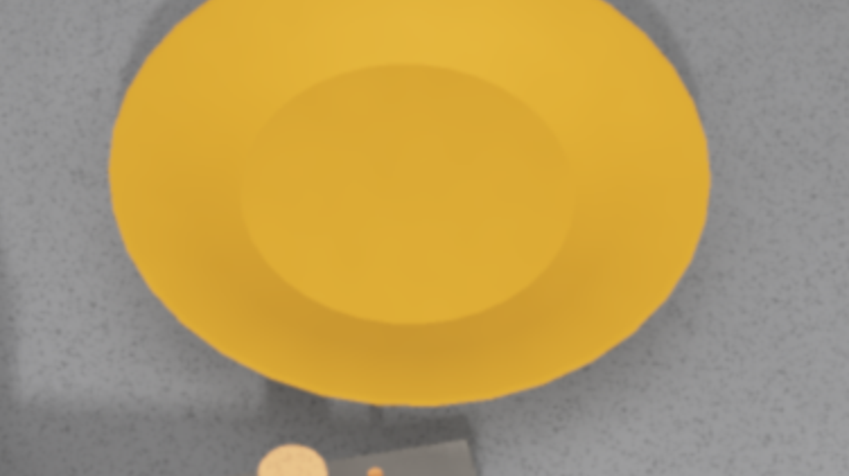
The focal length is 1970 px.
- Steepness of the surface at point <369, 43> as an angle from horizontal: 22°
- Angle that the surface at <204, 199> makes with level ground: 22°
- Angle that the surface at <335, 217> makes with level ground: 0°
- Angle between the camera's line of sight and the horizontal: 52°
